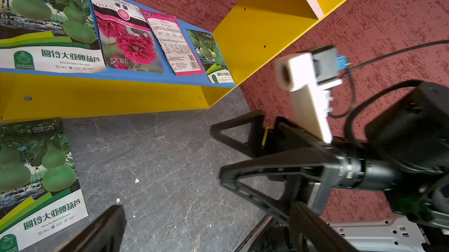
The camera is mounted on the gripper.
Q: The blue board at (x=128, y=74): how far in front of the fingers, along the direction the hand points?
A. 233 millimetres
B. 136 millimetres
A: A.
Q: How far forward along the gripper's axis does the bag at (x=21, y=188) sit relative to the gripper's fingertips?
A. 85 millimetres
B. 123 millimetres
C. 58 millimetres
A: B.
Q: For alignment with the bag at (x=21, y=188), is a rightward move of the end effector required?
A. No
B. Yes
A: A.
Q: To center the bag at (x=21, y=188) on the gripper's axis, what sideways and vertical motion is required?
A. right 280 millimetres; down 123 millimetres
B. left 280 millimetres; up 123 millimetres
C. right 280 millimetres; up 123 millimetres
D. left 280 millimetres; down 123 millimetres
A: D.
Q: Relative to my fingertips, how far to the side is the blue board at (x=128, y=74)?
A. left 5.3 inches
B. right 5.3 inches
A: A.
